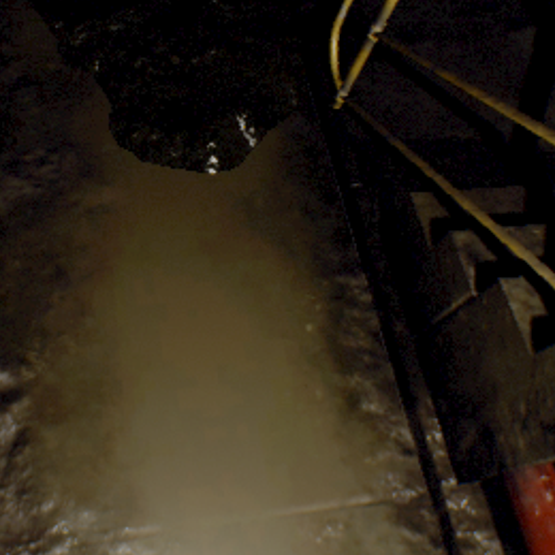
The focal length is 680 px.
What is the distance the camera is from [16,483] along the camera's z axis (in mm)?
2567

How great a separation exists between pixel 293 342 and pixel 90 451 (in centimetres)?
92

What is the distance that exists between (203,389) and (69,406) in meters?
0.53

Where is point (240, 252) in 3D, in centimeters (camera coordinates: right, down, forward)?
(-19, -13, 313)

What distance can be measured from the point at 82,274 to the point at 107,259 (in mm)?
128

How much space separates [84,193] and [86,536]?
136 centimetres

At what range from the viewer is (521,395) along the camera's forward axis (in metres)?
2.40

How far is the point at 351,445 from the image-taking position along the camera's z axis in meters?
2.95

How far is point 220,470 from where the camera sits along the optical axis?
278 centimetres

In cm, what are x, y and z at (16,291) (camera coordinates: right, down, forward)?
(-110, 5, 280)

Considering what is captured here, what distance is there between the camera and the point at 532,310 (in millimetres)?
2395

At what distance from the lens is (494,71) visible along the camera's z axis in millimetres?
3565

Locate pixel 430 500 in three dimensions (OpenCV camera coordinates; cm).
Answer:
(54, 79, 295)

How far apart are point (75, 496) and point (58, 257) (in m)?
0.92

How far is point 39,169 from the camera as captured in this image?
302 cm

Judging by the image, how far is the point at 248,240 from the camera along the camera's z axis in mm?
3159

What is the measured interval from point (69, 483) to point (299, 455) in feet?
2.86

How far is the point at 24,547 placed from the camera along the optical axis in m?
2.51
